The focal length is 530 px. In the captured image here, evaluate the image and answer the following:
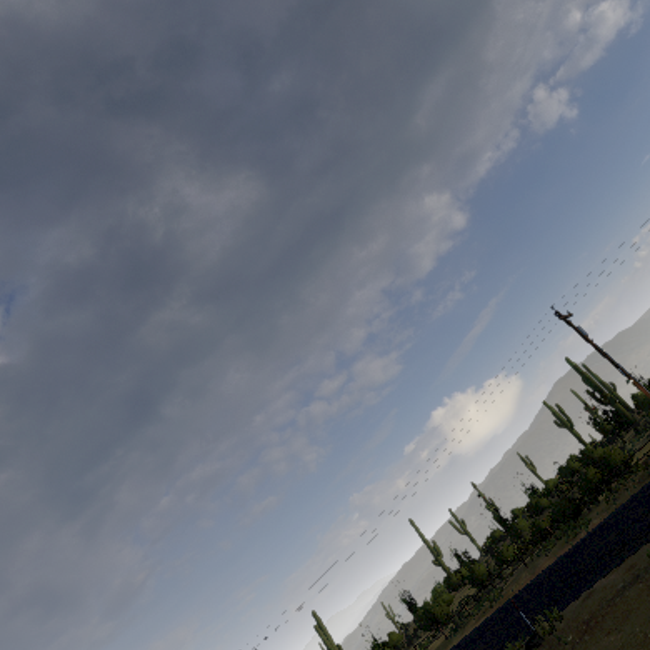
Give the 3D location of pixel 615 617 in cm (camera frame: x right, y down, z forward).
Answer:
(688, 661, 1340)

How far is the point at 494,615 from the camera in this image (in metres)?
27.9

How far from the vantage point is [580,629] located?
1497 centimetres

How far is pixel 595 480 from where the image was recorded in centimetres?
2973

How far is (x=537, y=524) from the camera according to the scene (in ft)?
108

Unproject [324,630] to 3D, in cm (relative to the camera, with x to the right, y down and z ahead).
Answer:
(39, 3265, 6539)

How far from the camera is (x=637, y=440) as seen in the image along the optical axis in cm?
3846

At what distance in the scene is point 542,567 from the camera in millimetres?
28438

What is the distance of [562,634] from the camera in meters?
16.0

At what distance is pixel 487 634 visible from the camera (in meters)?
25.0

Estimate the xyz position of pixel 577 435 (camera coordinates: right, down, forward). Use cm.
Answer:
(2979, 1212, 6359)

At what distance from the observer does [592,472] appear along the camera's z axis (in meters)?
30.1
